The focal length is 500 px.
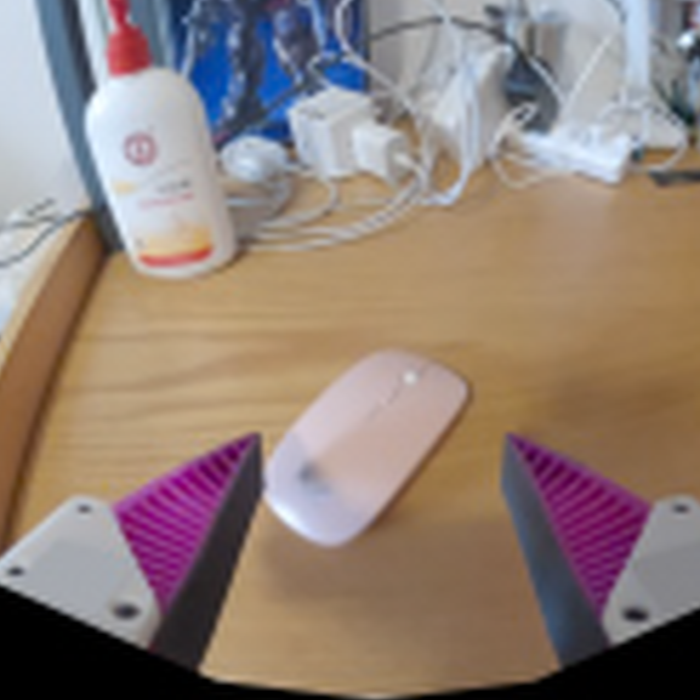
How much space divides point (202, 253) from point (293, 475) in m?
0.186

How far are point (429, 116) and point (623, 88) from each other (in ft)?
0.930

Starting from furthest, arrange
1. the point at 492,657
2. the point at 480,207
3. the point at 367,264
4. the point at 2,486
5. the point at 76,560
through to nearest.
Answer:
the point at 480,207 > the point at 367,264 > the point at 2,486 > the point at 492,657 > the point at 76,560

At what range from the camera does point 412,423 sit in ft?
0.795

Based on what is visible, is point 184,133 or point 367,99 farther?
point 367,99

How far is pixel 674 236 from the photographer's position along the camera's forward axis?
1.102ft

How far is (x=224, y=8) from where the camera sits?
365 mm

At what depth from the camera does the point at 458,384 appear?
10.08 inches

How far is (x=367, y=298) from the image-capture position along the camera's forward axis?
1.073 feet

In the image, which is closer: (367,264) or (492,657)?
(492,657)

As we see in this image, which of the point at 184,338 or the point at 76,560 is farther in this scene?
the point at 184,338

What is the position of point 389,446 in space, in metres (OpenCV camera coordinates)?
(0.018, 0.047, 0.235)

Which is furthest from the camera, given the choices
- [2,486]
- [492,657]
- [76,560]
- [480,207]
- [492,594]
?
[480,207]

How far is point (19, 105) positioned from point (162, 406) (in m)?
0.509

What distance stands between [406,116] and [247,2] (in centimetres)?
21.0

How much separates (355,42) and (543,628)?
0.472 meters

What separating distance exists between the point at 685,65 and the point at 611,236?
279 mm

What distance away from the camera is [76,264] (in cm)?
34.7

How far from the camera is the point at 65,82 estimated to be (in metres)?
0.274

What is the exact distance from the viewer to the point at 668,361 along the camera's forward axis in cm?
26.1

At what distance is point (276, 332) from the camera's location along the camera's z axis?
315 millimetres

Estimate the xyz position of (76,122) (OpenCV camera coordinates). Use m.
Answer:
(-0.207, -0.156, 0.300)

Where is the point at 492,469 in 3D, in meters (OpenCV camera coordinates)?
(0.069, 0.062, 0.238)
